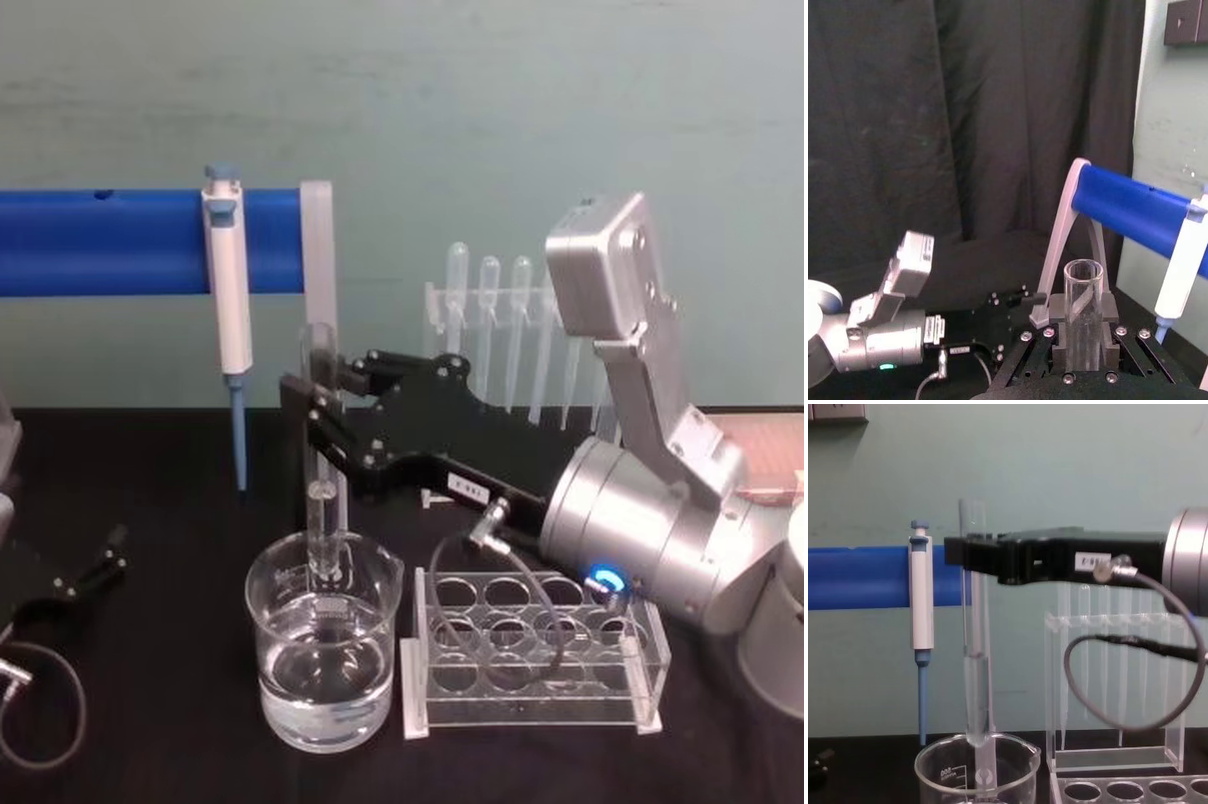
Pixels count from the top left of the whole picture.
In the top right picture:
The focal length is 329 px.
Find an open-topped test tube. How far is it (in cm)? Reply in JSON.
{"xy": [1083, 312], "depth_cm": 13.6}
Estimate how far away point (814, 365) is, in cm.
32.4
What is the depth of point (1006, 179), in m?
0.837
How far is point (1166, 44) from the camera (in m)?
0.752
